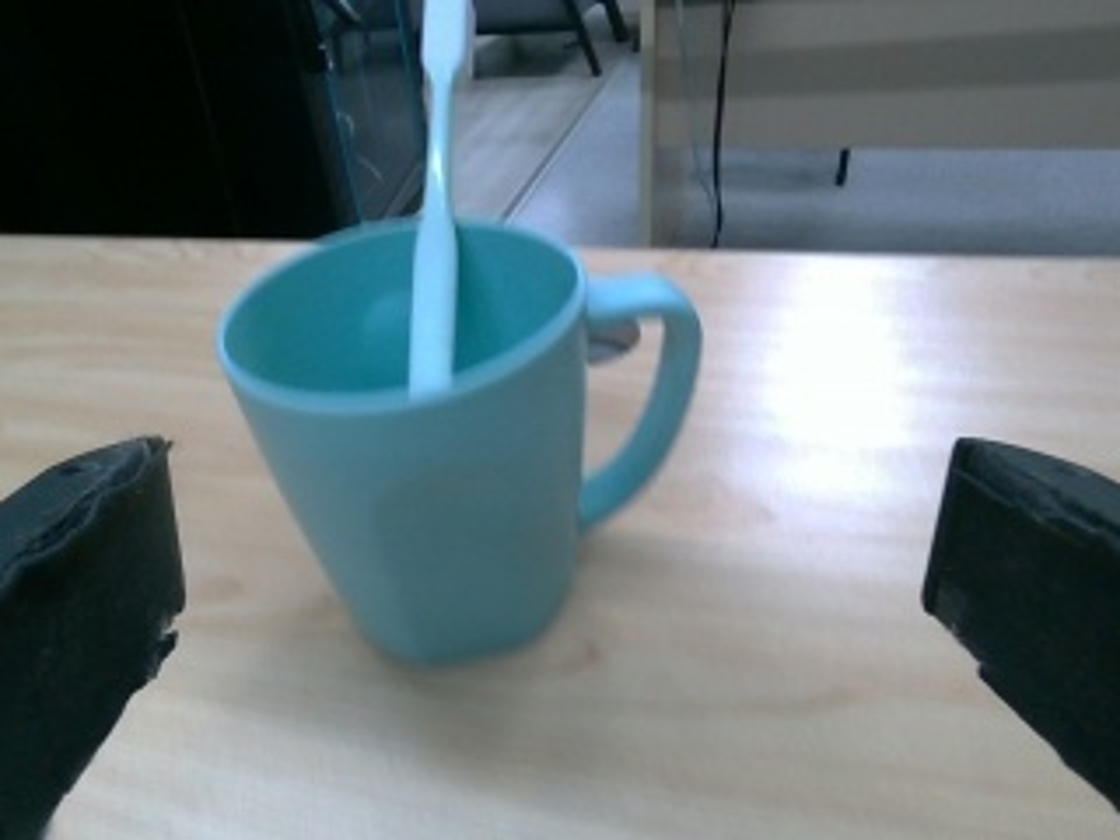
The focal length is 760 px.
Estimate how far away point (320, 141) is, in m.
1.45
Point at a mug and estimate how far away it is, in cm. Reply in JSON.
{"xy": [449, 456], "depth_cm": 15.7}
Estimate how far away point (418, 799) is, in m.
0.19
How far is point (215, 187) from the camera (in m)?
1.47
